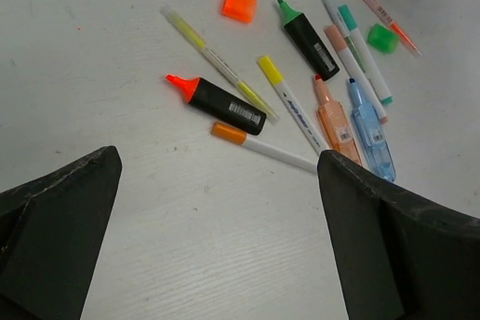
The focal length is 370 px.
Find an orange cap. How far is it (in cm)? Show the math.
Location: (240, 6)
Edge pixels: (224, 2), (255, 12)
Size in the image = sqrt((255 - 224)**2 + (12 - 2)**2) = 33 px
Actual size ~ 3.3 cm
Distance = focal length * actual size / size in the image = 370 * 3.3 / 33 = 37.0 cm
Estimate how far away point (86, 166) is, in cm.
12.2
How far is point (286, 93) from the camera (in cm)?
36.4
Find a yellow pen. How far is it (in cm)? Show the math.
Location: (169, 14)
Edge pixels: (162, 7), (276, 119)
Size in the image = sqrt((276 - 162)**2 + (119 - 7)**2) = 160 px
Actual size ~ 15.4 cm
Distance = focal length * actual size / size in the image = 370 * 15.4 / 160 = 35.6 cm
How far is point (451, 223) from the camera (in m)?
0.07
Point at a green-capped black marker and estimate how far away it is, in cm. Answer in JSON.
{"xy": [298, 28], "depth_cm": 37.9}
